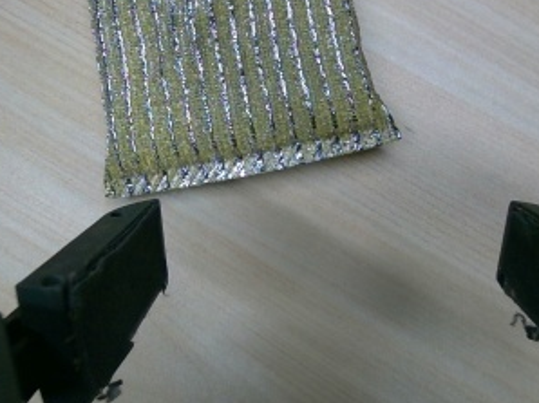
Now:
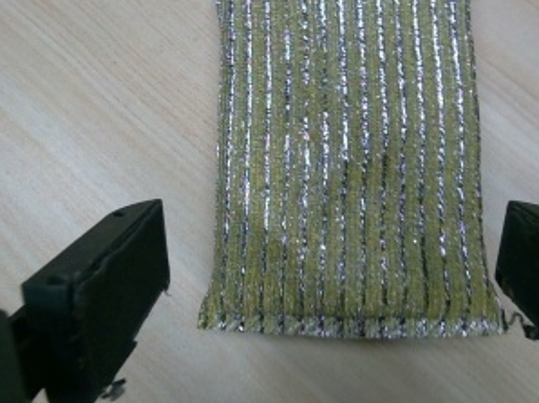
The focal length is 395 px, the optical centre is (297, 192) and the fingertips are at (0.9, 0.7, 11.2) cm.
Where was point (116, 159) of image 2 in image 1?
[2, 60]
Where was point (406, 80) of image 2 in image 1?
out of view
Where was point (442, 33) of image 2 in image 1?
out of view
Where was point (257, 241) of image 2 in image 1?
[140, 94]
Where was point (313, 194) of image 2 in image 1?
[184, 33]
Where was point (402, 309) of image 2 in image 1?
[292, 132]
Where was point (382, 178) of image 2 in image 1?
[249, 8]
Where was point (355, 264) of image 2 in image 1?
[237, 96]
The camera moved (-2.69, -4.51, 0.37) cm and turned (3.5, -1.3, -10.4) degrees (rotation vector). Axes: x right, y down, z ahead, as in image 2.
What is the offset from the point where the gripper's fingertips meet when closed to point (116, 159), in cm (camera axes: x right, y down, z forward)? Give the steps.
In image 1: (2, 60)
Lens distortion: small
Without the rotation = (2, 60) rotated by (-3.5, 1.3, 10.4) degrees = (47, 40)
Shift in y = 40 − 159 = -119 px
Pixels from centre = 40 − 192 = -152 px
Depth = (focal length × move down − pixels from centre × move ahead) / shift = (395 × (-4.51) − (-152) × 0.37) / (-119) = (-1781.45 − (-56.24)) / (-119) = -1725.21 / (-119) = 14.5 cm
Right of the camera = (x − centre x) × depth / focal length = (116 − 297) × 14.5 / 395 = -6.6 cm
Down from the camera = (y − centre y) × depth / focal length = (159 − 192) × 14.5 / 395 = -1.2 cm
From the fingertips = (right, down, depth) − fingertips = (-6.6, -1.2, 14.5) − (0.9, 0.7, 11.2) = (-7.5, -1.9, 3.3) cm
If I closed now, would that point be between the fingertips? no
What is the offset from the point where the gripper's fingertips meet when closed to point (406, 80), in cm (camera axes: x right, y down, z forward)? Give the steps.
In image 1: out of view, so can't triangulate
Depth ≈ 14.4 cm
Right of the camera = (x − centre x) × depth / focal length = (406 − 297) × 14.4 / 395 = 4.0 cm
Down from the camera = (y − centre y) × depth / focal length = (80 − 192) × 14.4 / 395 = -4.1 cm
From the fingertips = (right, down, depth) − fingertips = (4.0, -4.1, 14.4) − (0.9, 0.7, 11.2) = (3.1, -4.8, 3.2) cm
If I closed now, would that point be between the fingertips? no
